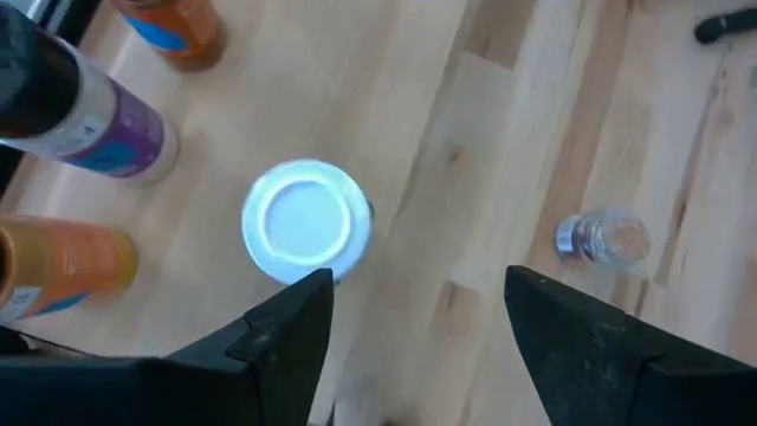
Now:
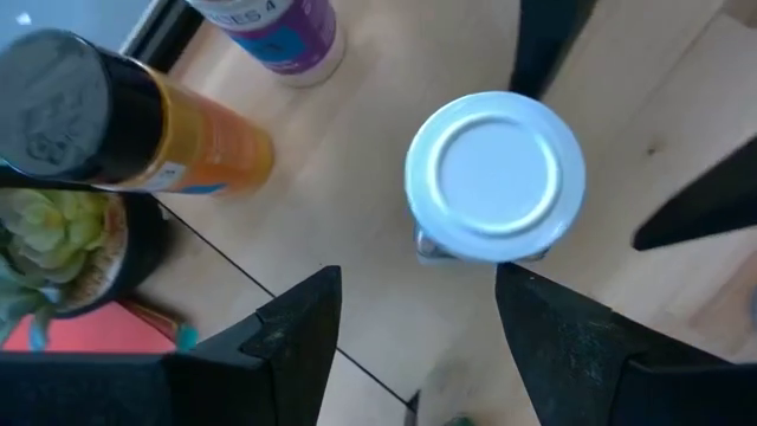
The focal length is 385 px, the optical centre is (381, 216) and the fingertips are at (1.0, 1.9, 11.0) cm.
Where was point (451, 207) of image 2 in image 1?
[280, 251]
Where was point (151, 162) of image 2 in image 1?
[2, 294]
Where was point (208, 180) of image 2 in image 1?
[68, 292]
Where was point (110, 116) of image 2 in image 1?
out of view
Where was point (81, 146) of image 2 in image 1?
out of view
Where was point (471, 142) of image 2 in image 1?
[287, 203]
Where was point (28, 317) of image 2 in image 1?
out of view
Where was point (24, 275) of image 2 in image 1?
out of view
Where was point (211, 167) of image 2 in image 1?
[68, 279]
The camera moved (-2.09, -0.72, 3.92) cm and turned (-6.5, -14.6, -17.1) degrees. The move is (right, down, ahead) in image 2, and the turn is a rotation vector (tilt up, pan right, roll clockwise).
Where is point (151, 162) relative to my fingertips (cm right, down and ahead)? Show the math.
Match in image 1: (2, 294)
Lens distortion: small
Corrected for the turn = (2, 294) rotated by (6.5, 14.6, 17.1) degrees = (160, 159)
Disparity in x = 160 - 151 = 9 px, too small to triangulate
Estimated depth: about 12.9 cm
Right of the camera = (x - centre x) * depth / focal length = (151 - 381) * 12.9 / 385 = -7.7 cm
Down from the camera = (y - centre y) * depth / focal length = (162 - 216) * 12.9 / 385 = -1.8 cm
From the fingertips = (right, down, depth) - fingertips = (-7.7, -1.8, 12.9) - (1.0, 1.9, 11.0) = (-8.7, -3.7, 1.9) cm
Between the fingers? no
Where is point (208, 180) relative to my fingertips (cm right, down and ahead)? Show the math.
Match in image 1: (68, 292)
Lens distortion: small
Corrected for the turn = (68, 292) rotated by (6.5, 14.6, 17.1) degrees = (204, 173)
Disparity in y = 173 - 180 = -7 px, too small to triangulate
Estimated depth: about 16.7 cm
Right of the camera = (x - centre x) * depth / focal length = (208 - 381) * 16.7 / 385 = -7.5 cm
Down from the camera = (y - centre y) * depth / focal length = (180 - 216) * 16.7 / 385 = -1.6 cm
From the fingertips = (right, down, depth) - fingertips = (-7.5, -1.6, 16.7) - (1.0, 1.9, 11.0) = (-8.5, -3.5, 5.7) cm
Between the fingers? no
